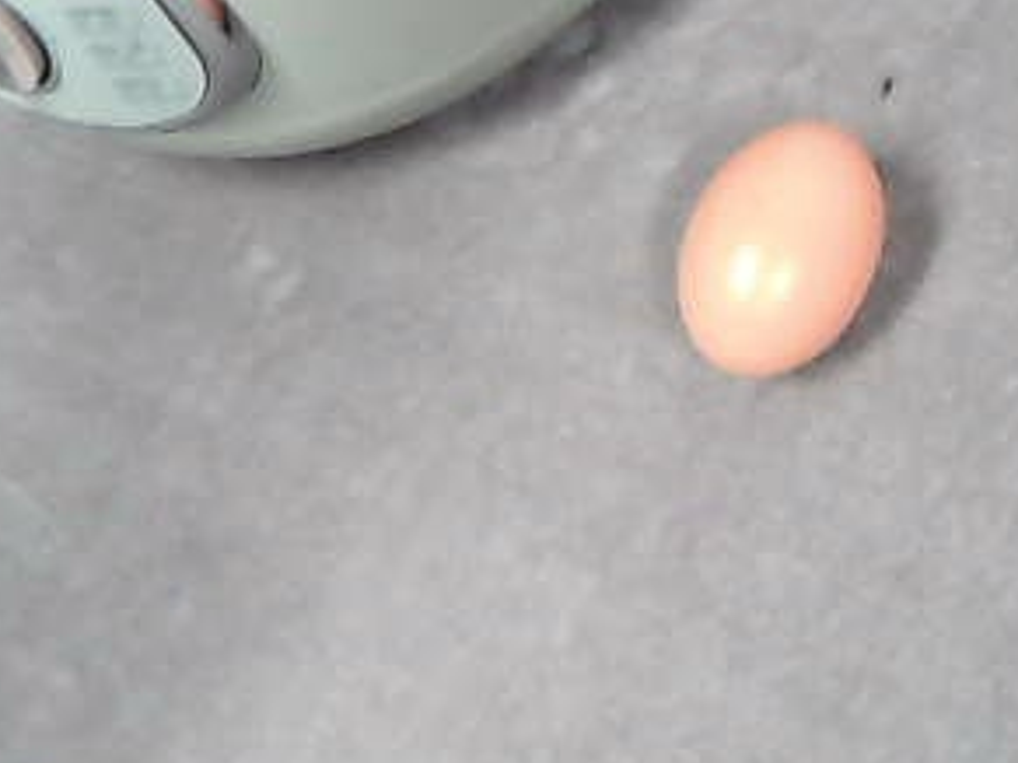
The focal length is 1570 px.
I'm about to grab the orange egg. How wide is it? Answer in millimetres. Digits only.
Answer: 42
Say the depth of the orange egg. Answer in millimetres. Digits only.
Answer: 344
